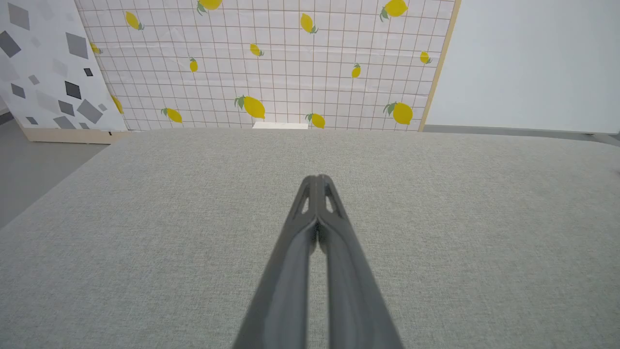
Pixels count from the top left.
distance camera to the point at (356,107): 93 cm
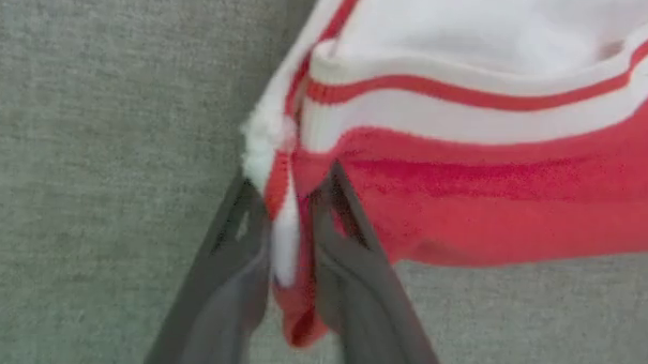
distance camera to the point at (253,249): 8 cm
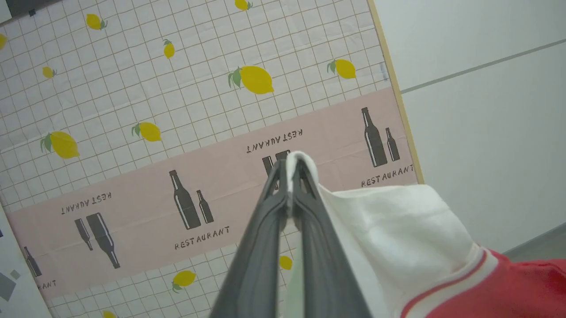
distance camera to the point at (149,215): 61 cm
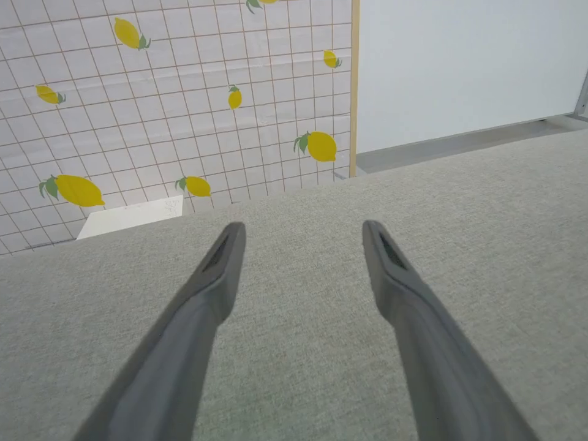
distance camera to the point at (278,234): 22 cm
